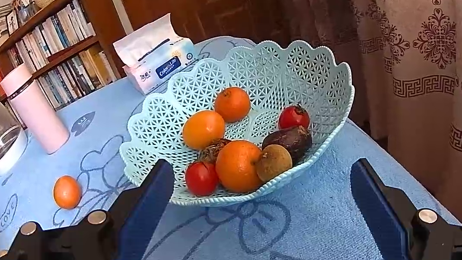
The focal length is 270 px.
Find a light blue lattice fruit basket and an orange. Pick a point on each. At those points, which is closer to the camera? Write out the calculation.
Light blue lattice fruit basket: pixel (278, 77), depth: about 30.3 cm
Orange: pixel (203, 128), depth: about 24.7 cm
Comparison: 24.7 < 30.3
Closer: orange
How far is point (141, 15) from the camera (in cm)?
124.9
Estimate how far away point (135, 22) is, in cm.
126.3
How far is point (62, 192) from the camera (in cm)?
22.4
